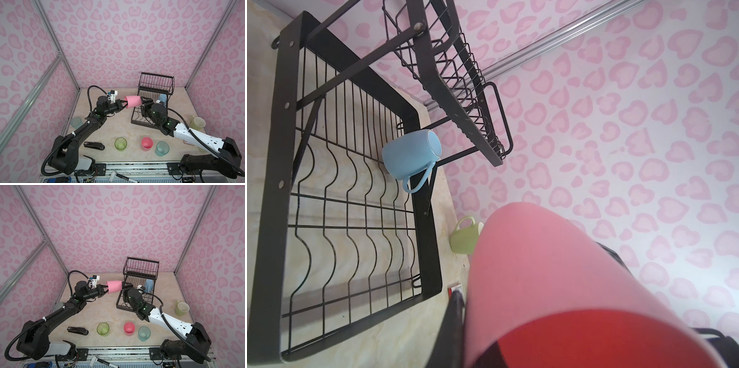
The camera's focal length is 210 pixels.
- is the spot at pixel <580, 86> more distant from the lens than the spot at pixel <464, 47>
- Yes.
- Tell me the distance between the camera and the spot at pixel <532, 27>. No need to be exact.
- Roughly 627 mm.
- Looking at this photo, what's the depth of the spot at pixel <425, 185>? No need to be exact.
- Estimated at 467 mm.
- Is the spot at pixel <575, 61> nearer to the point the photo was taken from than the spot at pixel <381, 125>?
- No.
